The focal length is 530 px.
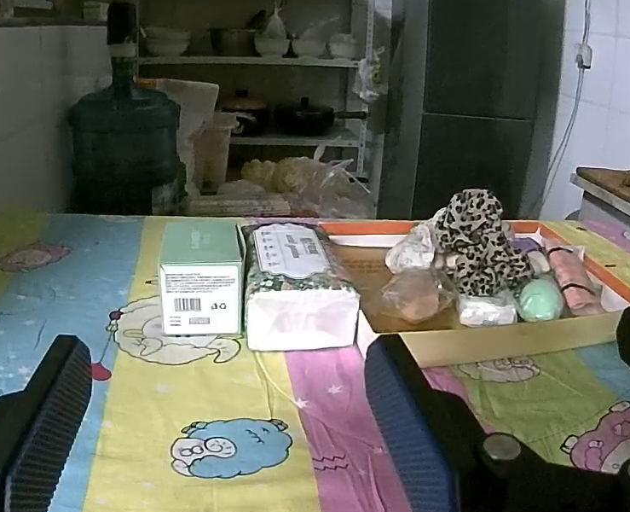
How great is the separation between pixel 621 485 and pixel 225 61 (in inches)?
84.35

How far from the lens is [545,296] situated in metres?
0.434

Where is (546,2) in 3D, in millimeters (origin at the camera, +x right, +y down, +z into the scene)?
(1168, -1167, 2148)

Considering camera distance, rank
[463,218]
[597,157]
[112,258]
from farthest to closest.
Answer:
1. [597,157]
2. [112,258]
3. [463,218]

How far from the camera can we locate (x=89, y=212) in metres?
1.150

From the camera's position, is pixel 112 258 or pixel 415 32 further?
pixel 415 32

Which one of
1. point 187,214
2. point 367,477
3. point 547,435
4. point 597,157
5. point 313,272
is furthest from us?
point 597,157

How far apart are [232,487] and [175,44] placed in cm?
201.6

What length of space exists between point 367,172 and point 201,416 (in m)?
2.324

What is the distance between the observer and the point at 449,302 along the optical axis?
1.468 feet

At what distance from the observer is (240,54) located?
2069mm

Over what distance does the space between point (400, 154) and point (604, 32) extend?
1.090 metres

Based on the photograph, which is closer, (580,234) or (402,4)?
(580,234)

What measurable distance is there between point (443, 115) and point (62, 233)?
1.819 m

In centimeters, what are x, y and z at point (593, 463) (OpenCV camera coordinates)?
(19.1, 14.1, 29.6)

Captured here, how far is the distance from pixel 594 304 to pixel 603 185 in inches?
40.02

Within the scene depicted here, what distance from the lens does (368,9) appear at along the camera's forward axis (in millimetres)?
2007

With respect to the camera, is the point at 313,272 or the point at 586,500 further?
the point at 313,272

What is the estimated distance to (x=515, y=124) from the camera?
220.2 cm

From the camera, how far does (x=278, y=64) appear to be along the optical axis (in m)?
2.053

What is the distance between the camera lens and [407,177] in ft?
7.369

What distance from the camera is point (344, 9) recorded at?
2.222 meters

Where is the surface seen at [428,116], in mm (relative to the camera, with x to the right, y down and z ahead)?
(478, -560, 2074)
